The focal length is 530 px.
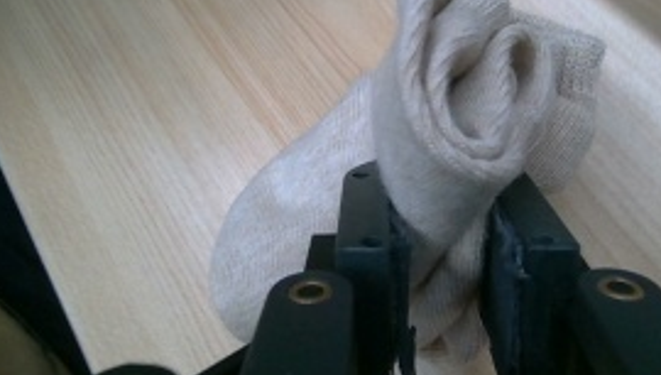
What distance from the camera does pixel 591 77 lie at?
0.298 ft

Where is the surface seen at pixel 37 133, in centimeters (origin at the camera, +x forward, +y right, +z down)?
(19.3, -10.0, -1.9)

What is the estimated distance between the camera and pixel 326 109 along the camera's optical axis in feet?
0.502

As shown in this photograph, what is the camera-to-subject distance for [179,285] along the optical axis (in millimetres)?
157

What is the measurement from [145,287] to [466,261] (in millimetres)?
108

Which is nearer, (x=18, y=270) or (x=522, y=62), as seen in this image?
(x=522, y=62)

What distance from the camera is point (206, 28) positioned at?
0.580 feet

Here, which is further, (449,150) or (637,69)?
(637,69)

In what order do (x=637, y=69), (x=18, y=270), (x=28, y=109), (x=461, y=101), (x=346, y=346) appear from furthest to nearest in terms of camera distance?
(x=18, y=270) > (x=28, y=109) > (x=637, y=69) > (x=461, y=101) > (x=346, y=346)

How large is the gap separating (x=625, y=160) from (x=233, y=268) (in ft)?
0.303

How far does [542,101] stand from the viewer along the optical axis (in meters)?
0.081

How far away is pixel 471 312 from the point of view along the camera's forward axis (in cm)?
9.5

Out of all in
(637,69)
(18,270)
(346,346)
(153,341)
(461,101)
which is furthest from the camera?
(18,270)

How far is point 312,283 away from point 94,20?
0.167 meters

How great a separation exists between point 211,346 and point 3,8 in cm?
16.1

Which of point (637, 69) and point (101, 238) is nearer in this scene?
point (637, 69)

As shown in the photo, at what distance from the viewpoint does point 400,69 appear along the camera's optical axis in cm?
7.6

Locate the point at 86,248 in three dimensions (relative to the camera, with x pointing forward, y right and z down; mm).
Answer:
(173, -74, 19)

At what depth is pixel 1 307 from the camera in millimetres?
260

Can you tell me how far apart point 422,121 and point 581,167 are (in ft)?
0.225

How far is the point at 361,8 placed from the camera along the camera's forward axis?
0.157m

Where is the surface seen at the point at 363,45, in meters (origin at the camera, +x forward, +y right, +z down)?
(0.153, 0.010, -0.041)

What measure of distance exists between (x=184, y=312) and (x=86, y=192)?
5.5 centimetres
